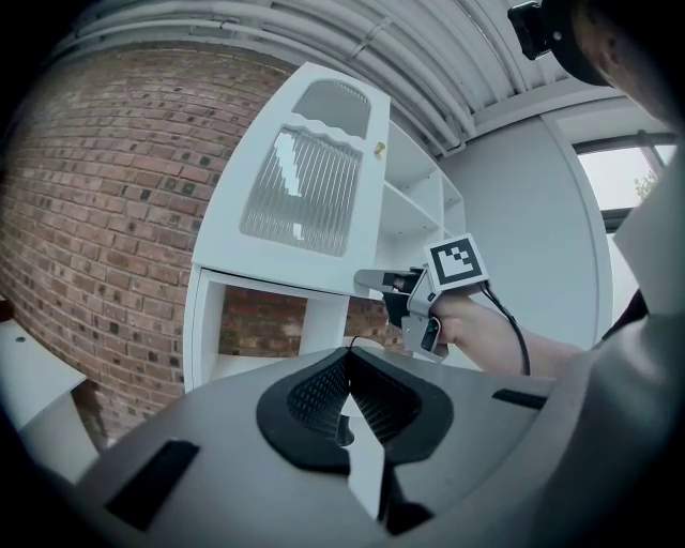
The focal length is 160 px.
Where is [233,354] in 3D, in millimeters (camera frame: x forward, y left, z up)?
(458, 381, -288)

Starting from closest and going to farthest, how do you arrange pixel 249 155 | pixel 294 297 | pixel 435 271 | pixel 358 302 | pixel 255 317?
pixel 435 271 < pixel 249 155 < pixel 255 317 < pixel 294 297 < pixel 358 302

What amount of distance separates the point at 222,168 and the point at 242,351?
0.661 meters

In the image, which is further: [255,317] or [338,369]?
[255,317]

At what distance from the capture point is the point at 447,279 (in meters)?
0.170

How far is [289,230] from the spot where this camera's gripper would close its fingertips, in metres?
0.232

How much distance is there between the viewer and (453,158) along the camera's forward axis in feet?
3.827

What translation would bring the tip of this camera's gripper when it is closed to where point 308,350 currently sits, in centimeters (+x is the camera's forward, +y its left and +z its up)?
(33.0, 11.2, -17.8)

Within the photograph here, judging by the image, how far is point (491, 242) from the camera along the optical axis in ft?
2.841

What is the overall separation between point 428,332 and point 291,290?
23.9cm

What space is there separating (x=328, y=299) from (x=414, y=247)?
0.518 metres

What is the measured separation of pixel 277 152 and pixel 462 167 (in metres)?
1.595

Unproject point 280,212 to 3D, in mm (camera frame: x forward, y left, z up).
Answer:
(266, 112, 106)

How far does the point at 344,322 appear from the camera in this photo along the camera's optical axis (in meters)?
0.341

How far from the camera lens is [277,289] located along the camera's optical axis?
0.282 m

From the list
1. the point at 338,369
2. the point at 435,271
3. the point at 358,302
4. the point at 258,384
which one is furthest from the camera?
the point at 358,302

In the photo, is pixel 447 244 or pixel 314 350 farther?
pixel 314 350

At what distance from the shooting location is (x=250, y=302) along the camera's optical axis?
502 mm

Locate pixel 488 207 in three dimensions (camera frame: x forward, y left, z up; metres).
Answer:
(0.899, -1.054, 0.474)

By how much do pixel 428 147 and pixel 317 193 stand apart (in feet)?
5.393

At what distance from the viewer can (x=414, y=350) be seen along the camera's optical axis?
0.193 meters

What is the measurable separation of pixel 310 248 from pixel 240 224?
12.8 centimetres

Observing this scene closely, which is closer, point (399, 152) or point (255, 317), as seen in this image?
point (255, 317)

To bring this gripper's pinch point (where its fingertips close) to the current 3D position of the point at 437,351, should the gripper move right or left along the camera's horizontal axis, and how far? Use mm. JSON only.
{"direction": "right", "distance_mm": 120}

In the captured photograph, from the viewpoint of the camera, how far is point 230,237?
8.72 inches

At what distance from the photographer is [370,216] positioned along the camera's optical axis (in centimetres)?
35.0

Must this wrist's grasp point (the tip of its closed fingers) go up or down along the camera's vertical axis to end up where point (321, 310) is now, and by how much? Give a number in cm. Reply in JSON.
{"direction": "down", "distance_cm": 5.1}
